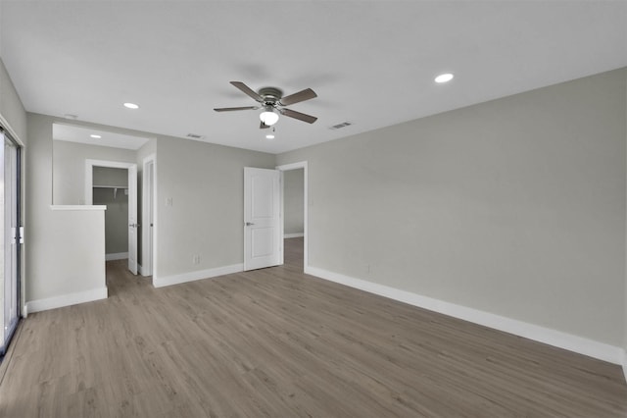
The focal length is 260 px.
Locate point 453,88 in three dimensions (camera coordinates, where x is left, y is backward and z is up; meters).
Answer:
(-1.38, -2.60, 1.19)

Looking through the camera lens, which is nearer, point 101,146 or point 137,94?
point 137,94

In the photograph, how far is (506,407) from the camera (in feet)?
5.71

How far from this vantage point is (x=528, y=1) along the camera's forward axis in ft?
4.91

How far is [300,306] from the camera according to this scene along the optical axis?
3469mm

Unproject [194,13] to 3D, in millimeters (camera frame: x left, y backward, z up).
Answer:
(718, -1580, 1179)

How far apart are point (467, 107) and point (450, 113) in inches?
7.7

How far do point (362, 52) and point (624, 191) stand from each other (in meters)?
2.46

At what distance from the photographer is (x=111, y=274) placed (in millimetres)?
5031

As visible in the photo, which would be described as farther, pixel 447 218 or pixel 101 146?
pixel 101 146

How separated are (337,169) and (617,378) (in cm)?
378

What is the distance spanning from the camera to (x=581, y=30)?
5.69 feet

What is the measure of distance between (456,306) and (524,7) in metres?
2.89

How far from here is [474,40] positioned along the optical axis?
1838 millimetres

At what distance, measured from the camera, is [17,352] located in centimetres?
236

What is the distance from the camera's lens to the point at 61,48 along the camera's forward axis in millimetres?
1937

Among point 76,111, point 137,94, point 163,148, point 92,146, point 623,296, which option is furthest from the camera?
point 92,146

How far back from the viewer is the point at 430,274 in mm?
3377

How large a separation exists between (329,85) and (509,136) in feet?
6.46

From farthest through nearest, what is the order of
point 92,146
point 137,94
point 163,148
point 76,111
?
1. point 92,146
2. point 163,148
3. point 76,111
4. point 137,94

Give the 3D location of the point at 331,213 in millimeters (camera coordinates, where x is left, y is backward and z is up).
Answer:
(-324, -4688, -79)

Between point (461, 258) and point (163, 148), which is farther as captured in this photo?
point (163, 148)

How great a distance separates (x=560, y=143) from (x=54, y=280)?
5.97 m
